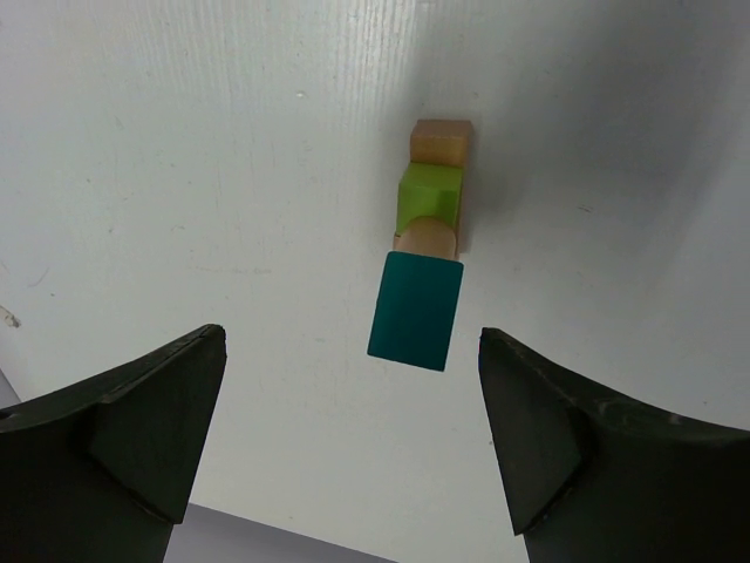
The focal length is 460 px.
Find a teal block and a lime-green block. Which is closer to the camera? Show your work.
Teal block: pixel (420, 286), depth ≈ 15.0 cm
Lime-green block: pixel (428, 188), depth ≈ 19.1 cm
Compare the depths: 15.0 < 19.1
Closer: teal block
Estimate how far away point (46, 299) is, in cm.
38.6
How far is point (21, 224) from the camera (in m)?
0.338
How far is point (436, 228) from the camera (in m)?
0.191
